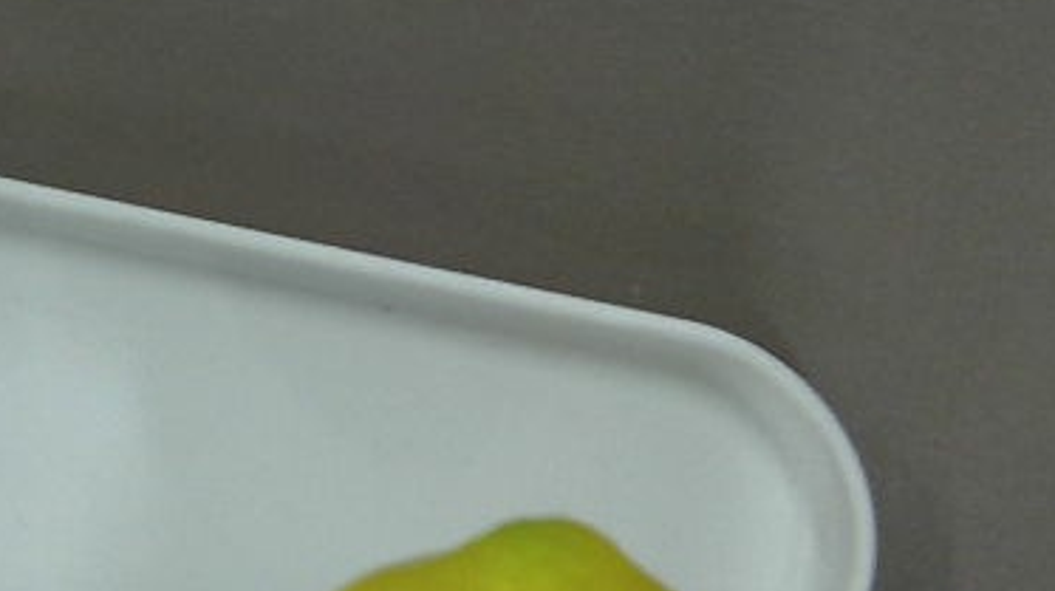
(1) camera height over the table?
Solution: Approximately 22.4 centimetres
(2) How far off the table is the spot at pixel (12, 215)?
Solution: Approximately 0.0 centimetres
